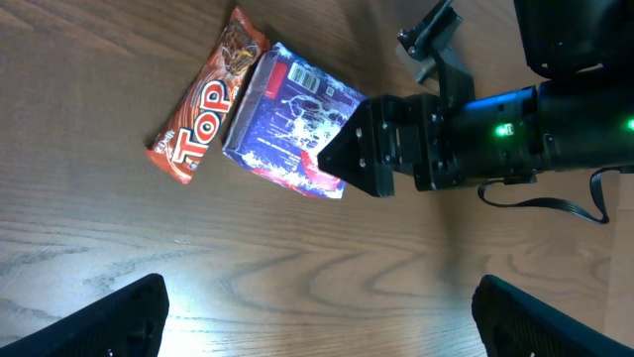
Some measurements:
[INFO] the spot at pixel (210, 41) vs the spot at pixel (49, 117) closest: the spot at pixel (49, 117)
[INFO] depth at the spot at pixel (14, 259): 26.9 cm
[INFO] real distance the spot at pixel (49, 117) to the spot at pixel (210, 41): 16.0 cm
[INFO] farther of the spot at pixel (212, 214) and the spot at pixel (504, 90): the spot at pixel (504, 90)
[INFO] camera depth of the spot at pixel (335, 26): 39.6 cm
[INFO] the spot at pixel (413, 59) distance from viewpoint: 24.6 cm
